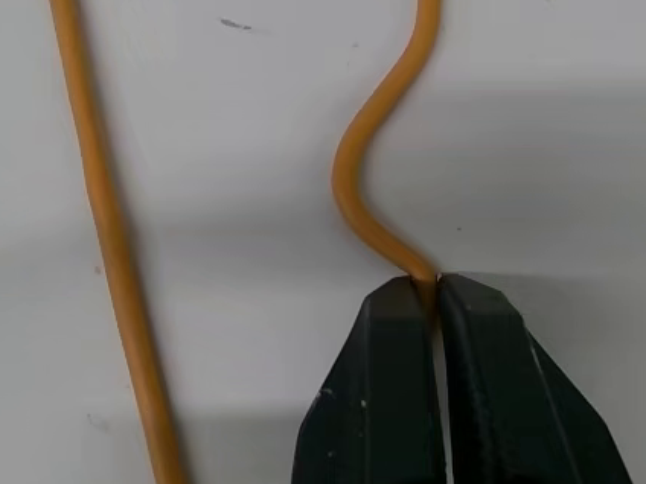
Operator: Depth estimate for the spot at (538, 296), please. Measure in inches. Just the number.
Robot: 3.9
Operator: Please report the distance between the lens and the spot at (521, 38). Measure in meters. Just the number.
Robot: 0.104
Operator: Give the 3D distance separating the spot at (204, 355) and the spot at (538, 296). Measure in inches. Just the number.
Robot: 2.2
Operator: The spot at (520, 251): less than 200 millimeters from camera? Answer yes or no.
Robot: Yes
